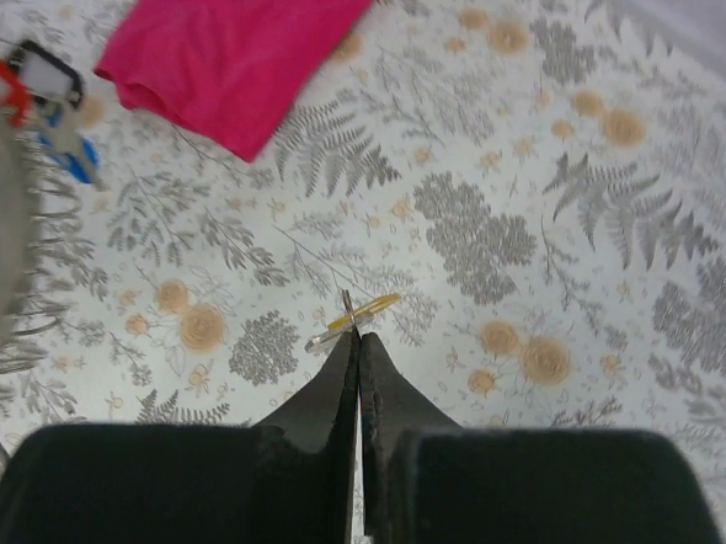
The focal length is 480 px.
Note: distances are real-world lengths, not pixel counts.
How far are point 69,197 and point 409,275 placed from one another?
0.33 m

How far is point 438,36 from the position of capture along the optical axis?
494 millimetres

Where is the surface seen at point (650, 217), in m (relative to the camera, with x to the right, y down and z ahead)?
(0.255, -0.049, 0.425)

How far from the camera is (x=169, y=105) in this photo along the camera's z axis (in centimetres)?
44.3

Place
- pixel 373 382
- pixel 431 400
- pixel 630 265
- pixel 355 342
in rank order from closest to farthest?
pixel 373 382 → pixel 355 342 → pixel 431 400 → pixel 630 265

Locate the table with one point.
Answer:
(556,165)

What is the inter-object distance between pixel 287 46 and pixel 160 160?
0.17 m

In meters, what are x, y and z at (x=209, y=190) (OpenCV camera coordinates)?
(-0.143, -0.076, 0.451)

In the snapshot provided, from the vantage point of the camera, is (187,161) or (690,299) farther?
(187,161)

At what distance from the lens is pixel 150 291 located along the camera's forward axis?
423mm

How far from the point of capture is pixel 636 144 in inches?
17.61

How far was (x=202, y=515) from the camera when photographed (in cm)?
3.0

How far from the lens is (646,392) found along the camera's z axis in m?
0.38

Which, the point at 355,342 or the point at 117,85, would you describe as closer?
the point at 355,342

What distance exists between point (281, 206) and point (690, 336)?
0.37 m

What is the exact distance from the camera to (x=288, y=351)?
1.317 feet

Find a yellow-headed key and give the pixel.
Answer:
(361, 309)

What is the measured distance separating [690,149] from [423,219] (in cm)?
25.9

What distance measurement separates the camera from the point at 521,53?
48.4cm
